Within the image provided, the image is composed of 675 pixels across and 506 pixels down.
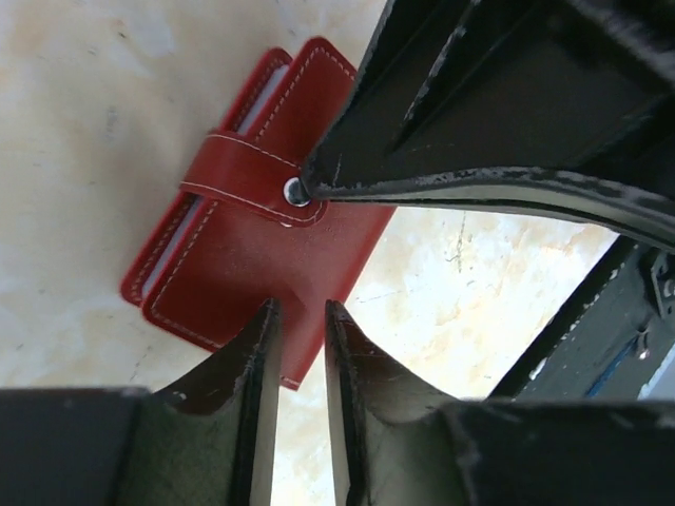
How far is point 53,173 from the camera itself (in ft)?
0.425

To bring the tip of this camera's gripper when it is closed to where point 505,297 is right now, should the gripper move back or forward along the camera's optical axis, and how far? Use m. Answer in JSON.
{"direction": "forward", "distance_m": 0.118}

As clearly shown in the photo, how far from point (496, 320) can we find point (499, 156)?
190mm

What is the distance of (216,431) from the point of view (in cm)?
6.0

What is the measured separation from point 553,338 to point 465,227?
12.0 centimetres

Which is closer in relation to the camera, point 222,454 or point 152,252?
point 222,454

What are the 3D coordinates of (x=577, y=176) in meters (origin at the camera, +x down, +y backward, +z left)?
(-0.012, -0.077, -0.039)

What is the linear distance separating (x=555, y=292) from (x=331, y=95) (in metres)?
0.212

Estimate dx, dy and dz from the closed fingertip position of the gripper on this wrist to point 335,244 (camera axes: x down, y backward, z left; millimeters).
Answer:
(-23, -14, -11)

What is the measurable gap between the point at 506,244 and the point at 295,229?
0.152 m

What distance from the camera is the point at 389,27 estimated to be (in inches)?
4.45

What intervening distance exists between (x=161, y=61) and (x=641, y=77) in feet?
0.424

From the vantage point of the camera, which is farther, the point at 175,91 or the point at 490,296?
the point at 490,296

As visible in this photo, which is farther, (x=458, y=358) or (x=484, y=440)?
(x=458, y=358)

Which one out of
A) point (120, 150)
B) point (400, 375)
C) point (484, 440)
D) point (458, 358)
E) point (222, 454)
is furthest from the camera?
point (458, 358)

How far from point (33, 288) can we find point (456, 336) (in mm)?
197

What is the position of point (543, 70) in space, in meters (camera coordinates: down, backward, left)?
(-0.036, -0.091, -0.040)

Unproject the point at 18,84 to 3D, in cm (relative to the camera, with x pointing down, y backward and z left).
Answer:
(-4.8, -12.1, 9.1)

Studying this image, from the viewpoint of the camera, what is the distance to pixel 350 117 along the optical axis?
0.425ft

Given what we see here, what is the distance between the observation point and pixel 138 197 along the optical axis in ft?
0.475

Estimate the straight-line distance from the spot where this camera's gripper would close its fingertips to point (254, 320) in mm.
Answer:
24

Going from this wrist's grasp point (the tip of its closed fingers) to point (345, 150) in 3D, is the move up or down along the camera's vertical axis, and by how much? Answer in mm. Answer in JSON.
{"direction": "up", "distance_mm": 48}

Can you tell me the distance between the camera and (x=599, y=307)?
325 mm

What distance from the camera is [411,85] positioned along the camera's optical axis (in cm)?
11.5

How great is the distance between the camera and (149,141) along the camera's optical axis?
144mm

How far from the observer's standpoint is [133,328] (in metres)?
0.150

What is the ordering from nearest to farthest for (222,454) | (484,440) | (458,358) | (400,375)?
(484,440) → (222,454) → (400,375) → (458,358)
